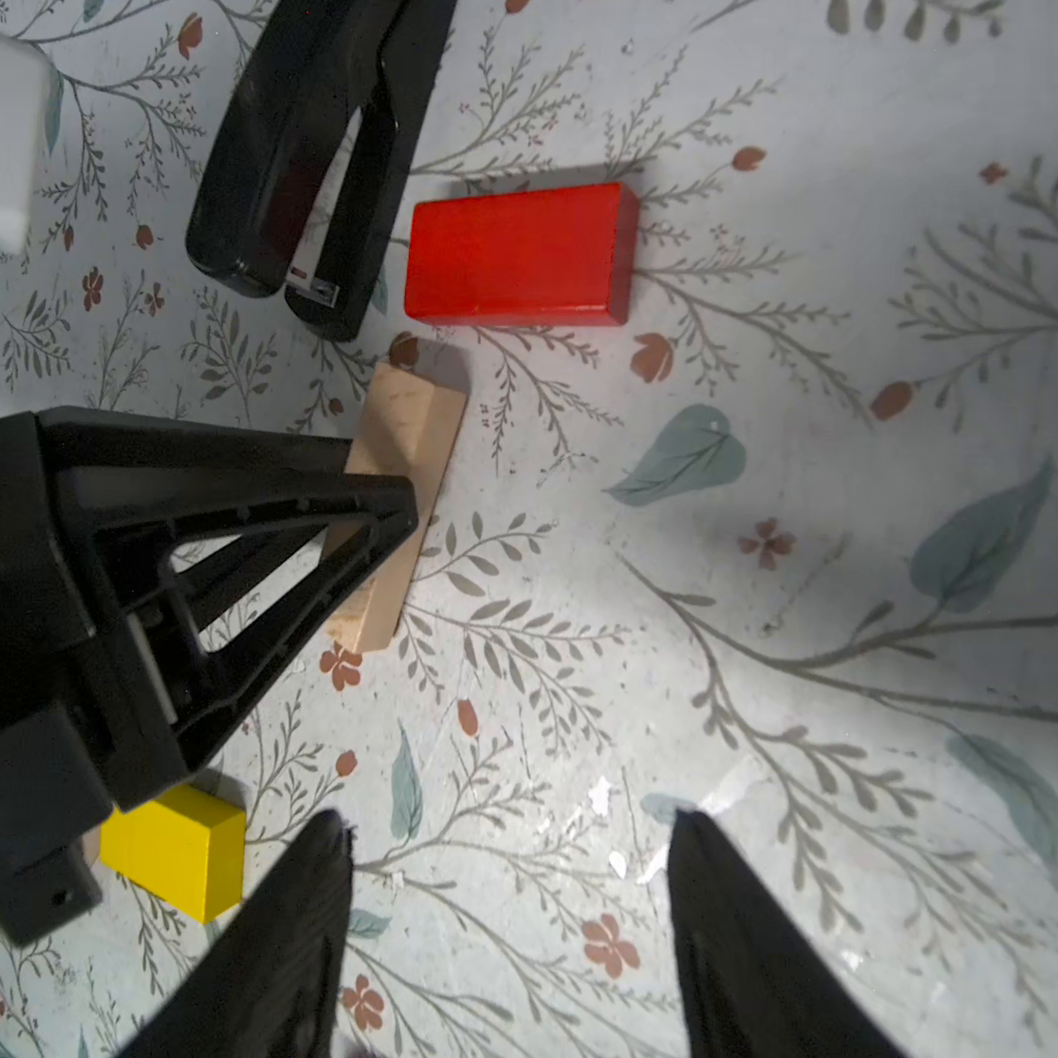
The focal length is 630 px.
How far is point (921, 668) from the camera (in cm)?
13.0
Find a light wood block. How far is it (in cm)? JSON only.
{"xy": [402, 439], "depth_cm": 17.4}
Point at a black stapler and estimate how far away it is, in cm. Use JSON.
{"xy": [358, 24], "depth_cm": 16.4}
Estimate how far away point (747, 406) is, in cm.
14.7
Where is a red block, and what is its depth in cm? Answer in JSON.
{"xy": [515, 259], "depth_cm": 15.9}
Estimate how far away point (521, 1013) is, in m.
0.17
